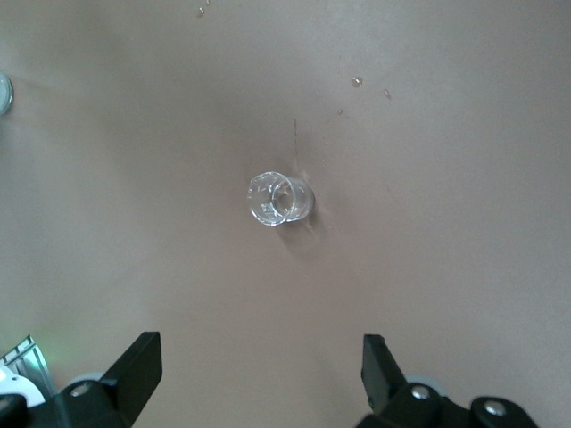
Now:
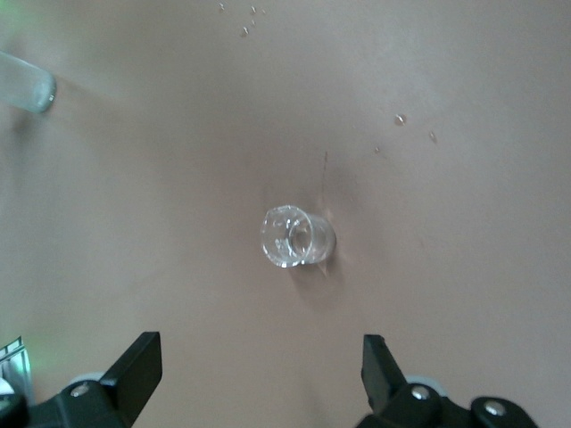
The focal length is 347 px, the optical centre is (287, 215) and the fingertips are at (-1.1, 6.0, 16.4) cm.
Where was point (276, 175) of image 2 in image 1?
[252, 146]
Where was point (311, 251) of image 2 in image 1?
[294, 209]
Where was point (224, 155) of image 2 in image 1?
[199, 134]
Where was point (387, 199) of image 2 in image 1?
[355, 155]
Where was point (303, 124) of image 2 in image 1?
[270, 96]
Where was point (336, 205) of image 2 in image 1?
[311, 166]
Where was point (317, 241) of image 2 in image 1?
[298, 200]
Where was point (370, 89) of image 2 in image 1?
[327, 56]
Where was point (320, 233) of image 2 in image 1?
[300, 193]
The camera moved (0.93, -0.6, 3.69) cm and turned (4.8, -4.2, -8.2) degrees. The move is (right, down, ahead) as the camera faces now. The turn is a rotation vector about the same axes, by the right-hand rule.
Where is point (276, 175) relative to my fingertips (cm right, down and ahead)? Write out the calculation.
Same point in image 1: (252, 146)
Lens distortion: small, but the point shifts too little to triangulate reliably
Depth ≈ 35.6 cm
Right of the camera = (x - centre x) * depth / focal length = (276 - 287) * 35.6 / 347 = -1.1 cm
Down from the camera = (y - centre y) * depth / focal length = (175 - 215) * 35.6 / 347 = -4.1 cm
Offset = (right, down, depth) - fingertips = (-1.1, -4.1, 35.6) - (-1.1, 6.0, 16.4) = (0.0, -10.1, 19.2) cm
Would the fingertips close on that exact spot? no
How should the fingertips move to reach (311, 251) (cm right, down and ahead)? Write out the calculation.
Same point in image 1: (294, 209)
Lens distortion: small
With the camera's turn undone = (294, 209) rotated by (-4.8, 4.2, 8.2) degrees = (318, 241)
Disparity in y = 241 - 251 = -10 px
Pixels from centre = 241 - 215 = 26 px
Depth = (focal length * move down - pixels from centre * move ahead) / disparity = (347 * (-0.6) - 26 * 3.69) / (-10) = (-208.2 - 95.94) / (-10) = -304.14 / (-10) = 30.4 cm
Right of the camera = (x - centre x) * depth / focal length = (311 - 287) * 30.4 / 347 = 2.1 cm
Down from the camera = (y - centre y) * depth / focal length = (251 - 215) * 30.4 / 347 = 3.2 cm
Offset = (right, down, depth) - fingertips = (2.1, 3.2, 30.4) - (-1.1, 6.0, 16.4) = (3.2, -2.8, 14.0) cm
Would the fingertips close on that exact spot? no
